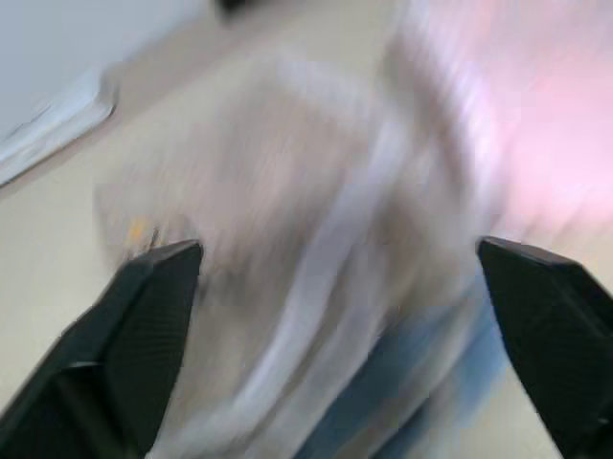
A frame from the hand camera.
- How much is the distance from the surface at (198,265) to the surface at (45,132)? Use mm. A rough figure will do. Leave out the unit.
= 417
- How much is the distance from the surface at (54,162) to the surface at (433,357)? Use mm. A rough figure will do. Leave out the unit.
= 430
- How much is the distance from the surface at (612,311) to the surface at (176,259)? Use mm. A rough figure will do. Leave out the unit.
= 83
